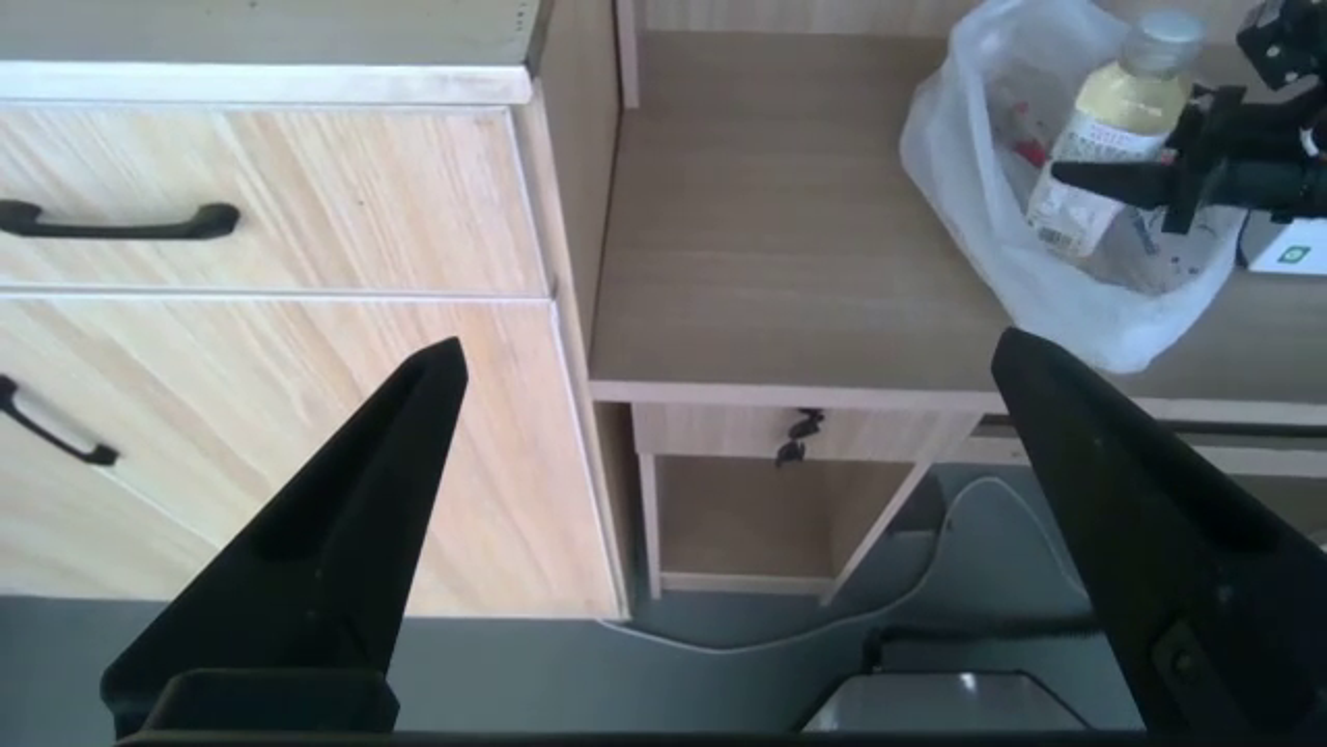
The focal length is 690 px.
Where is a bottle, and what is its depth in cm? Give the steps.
Position in the image: (1131, 102)
Opposite edges: (1074, 104), (1155, 154)
Size in pixels = √((1155 − 1074)² + (154 − 104)²) = 95 px
Actual size ≈ 5.9 cm
Depth = focal length × actual size ÷ size in pixels = 690 × 5.9 ÷ 95 = 42.9 cm
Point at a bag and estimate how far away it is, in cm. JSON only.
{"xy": [1112, 308], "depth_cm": 41.2}
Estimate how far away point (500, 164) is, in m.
0.330
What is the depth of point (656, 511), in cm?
80.8
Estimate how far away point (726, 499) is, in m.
1.101
